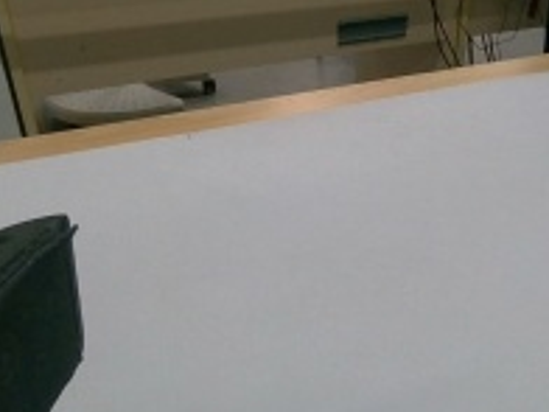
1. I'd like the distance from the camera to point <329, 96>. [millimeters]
562 millimeters
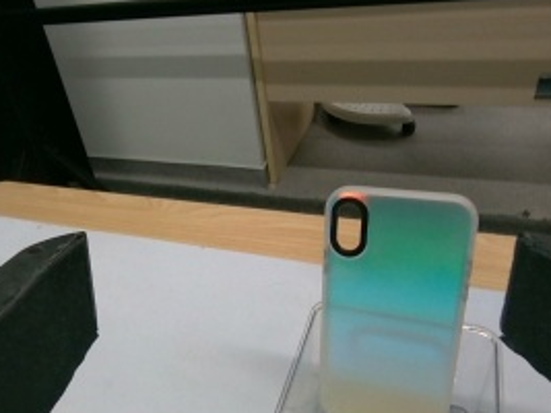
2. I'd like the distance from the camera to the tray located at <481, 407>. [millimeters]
276 millimeters
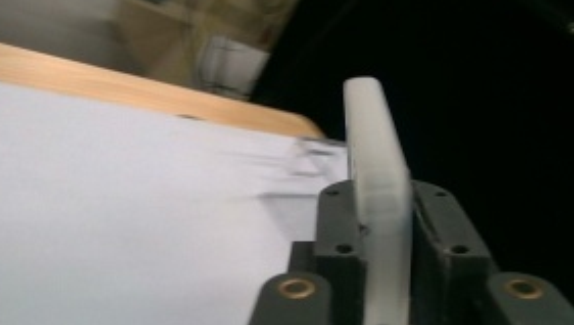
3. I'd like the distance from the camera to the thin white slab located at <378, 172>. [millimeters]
97 millimeters
